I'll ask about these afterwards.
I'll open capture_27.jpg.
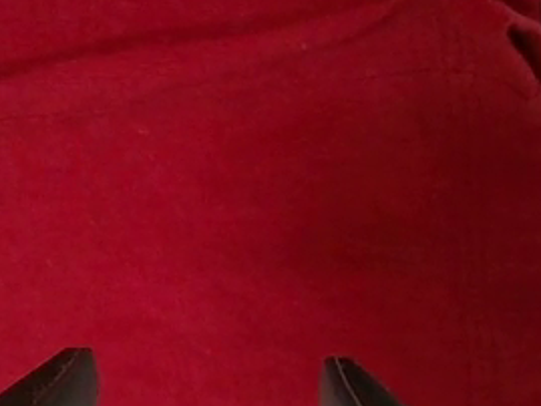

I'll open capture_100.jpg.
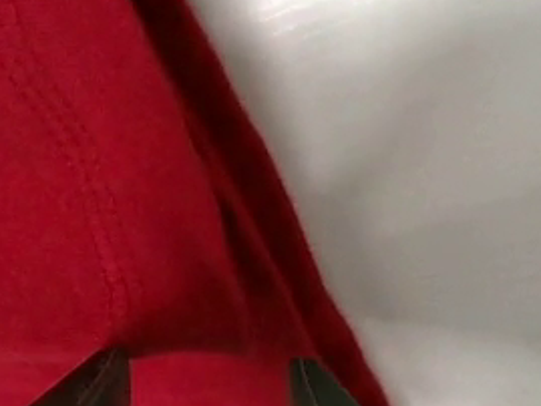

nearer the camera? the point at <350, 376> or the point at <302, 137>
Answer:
The point at <302, 137>.
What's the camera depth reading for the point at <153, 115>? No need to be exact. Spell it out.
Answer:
Thirteen centimetres.
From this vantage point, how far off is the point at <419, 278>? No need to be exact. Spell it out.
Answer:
Fifteen centimetres.
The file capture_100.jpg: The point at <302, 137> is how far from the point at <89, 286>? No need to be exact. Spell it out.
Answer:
Five centimetres.
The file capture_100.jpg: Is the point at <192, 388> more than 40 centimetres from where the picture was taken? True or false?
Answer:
False.
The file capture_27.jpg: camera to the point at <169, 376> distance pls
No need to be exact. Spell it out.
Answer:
Twenty-five centimetres.
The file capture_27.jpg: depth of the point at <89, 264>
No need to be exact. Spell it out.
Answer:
Twenty-four centimetres.
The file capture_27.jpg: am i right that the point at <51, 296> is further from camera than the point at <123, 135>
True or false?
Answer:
True.
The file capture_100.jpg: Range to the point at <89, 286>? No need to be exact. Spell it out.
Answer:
Fifteen centimetres.
